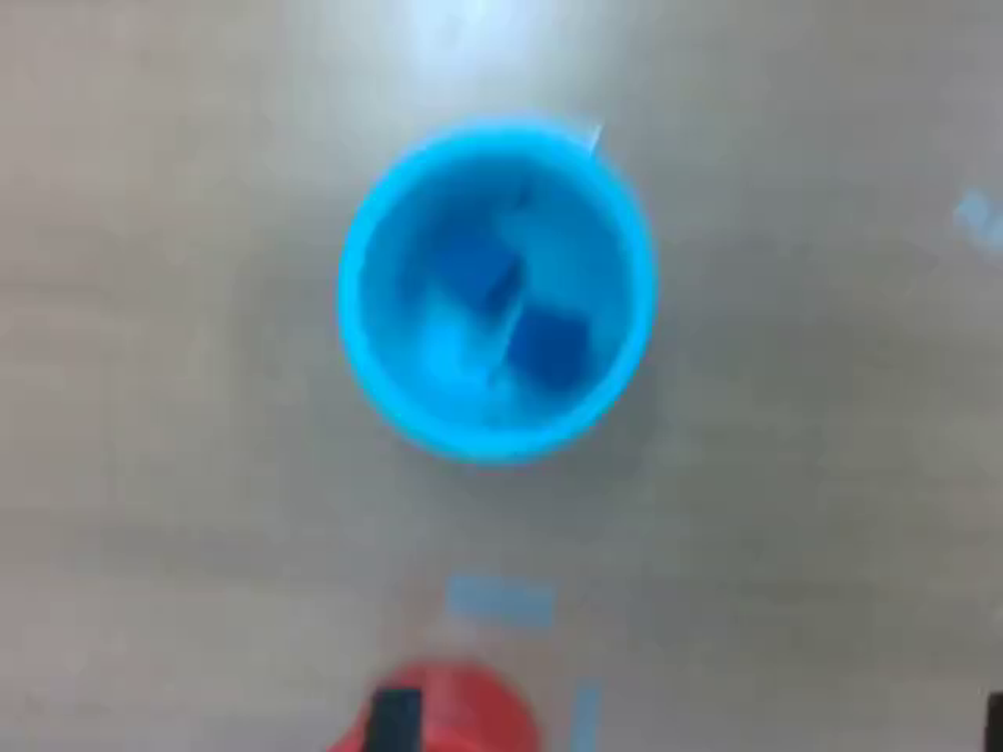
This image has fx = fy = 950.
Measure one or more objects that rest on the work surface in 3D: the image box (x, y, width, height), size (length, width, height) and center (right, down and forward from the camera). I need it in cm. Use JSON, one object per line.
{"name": "blue bowl", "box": [337, 124, 320, 340], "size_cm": [9.9, 9.9, 7.9], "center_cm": [0.1, -3.0, 33.3]}

